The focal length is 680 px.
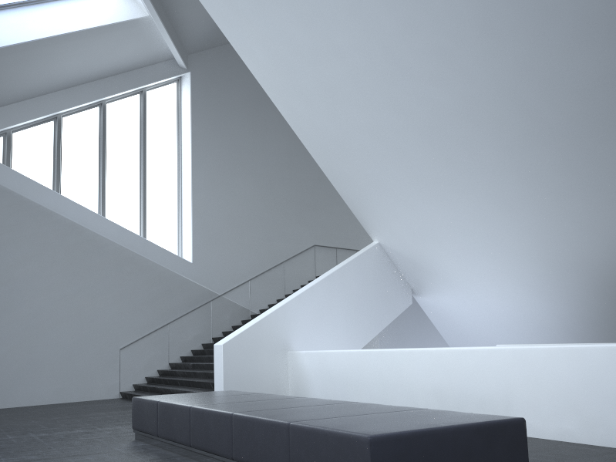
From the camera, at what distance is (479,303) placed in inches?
624

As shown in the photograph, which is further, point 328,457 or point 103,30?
point 103,30

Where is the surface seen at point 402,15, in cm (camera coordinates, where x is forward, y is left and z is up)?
(942, -130, 294)

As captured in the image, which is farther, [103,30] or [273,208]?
[273,208]

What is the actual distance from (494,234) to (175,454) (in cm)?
741

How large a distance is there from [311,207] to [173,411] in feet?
54.2

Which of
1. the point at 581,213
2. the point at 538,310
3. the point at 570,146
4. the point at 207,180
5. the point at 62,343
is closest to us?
the point at 570,146

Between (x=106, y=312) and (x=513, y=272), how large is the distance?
10480 mm

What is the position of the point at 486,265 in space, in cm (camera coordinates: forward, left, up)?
(1398, -367, -72)

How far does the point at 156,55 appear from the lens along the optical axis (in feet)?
65.2

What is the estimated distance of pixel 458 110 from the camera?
10.3 m

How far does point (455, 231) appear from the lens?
44.9 feet

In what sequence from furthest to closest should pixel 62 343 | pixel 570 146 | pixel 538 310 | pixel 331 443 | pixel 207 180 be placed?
1. pixel 207 180
2. pixel 62 343
3. pixel 538 310
4. pixel 570 146
5. pixel 331 443

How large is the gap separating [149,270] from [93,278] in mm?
1677

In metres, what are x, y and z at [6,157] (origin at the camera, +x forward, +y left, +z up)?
(17.21, 7.46, 1.81)

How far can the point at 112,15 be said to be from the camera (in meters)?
17.4

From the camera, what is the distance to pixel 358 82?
11616 mm

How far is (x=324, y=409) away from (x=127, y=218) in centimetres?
1413

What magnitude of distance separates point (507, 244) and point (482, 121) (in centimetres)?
331

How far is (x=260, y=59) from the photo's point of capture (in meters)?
13.4

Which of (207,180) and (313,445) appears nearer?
(313,445)

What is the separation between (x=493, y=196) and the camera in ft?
38.0

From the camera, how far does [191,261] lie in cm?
2015
